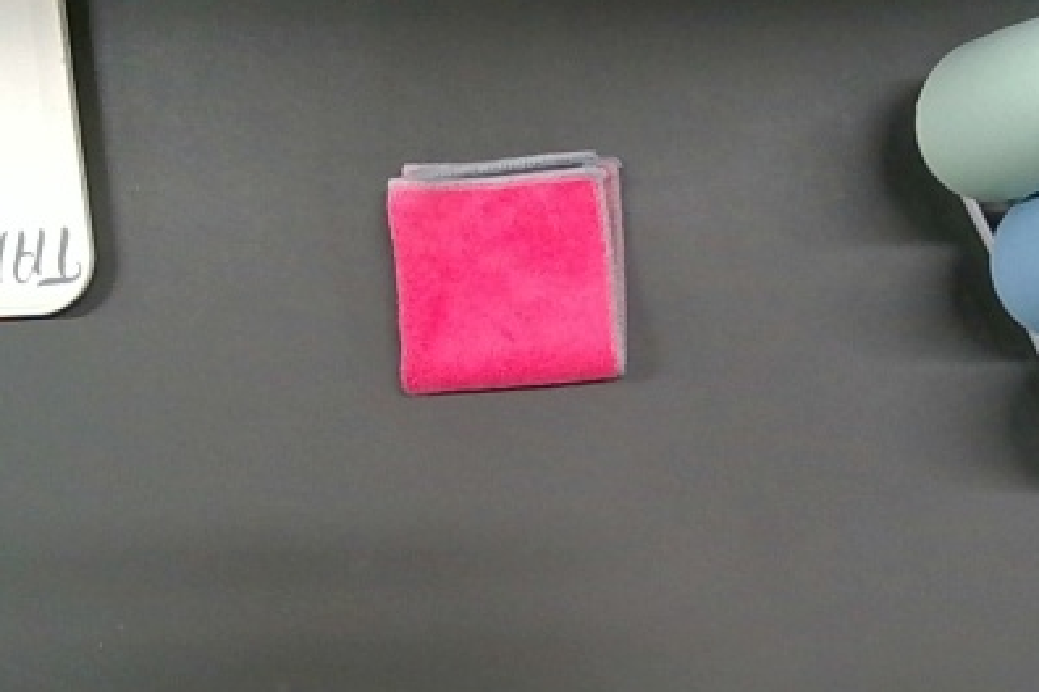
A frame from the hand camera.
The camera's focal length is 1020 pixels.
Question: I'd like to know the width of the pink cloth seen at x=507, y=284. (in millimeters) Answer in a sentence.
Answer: The true width of the pink cloth seen at x=507, y=284 is 123 mm.

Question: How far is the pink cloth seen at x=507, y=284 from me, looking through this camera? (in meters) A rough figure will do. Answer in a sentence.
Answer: The camera sees the pink cloth seen at x=507, y=284 at a depth of 0.54 m.

